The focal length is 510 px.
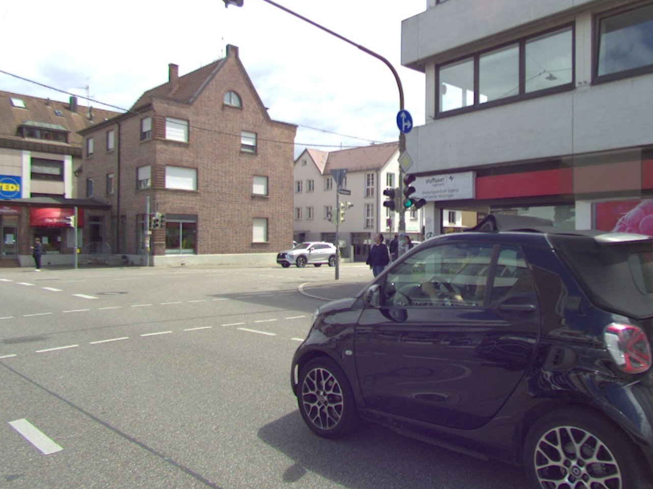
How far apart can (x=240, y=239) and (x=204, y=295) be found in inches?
791

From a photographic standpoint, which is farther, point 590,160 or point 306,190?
point 306,190

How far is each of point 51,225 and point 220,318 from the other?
90.2ft

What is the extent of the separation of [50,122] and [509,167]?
4995 cm

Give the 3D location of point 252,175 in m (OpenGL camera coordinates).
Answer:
(-5.09, 4.73, -36.08)

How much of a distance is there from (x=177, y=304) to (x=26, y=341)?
4.97m

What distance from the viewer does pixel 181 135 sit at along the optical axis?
32703mm

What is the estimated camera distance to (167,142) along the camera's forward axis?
1255 inches

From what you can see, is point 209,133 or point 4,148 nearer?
point 209,133

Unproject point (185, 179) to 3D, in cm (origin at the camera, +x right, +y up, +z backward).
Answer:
(-882, 398, -3287)

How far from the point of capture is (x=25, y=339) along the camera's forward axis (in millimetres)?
8399

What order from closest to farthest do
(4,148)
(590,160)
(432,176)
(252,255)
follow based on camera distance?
(590,160), (432,176), (252,255), (4,148)

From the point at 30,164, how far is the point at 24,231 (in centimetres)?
1720

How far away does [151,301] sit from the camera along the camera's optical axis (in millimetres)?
13783

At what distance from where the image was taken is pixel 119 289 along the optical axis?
17622mm

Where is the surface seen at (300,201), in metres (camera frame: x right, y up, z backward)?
(-2.52, 4.23, -50.73)

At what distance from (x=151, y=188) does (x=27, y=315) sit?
26618mm

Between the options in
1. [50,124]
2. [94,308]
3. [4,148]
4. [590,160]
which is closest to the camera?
[590,160]

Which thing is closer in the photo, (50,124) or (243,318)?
(243,318)

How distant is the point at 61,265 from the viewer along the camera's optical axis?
3459 cm

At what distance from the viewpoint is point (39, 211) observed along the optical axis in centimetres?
3359

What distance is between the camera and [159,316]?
1074 cm

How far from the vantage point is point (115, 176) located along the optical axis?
35.7 metres
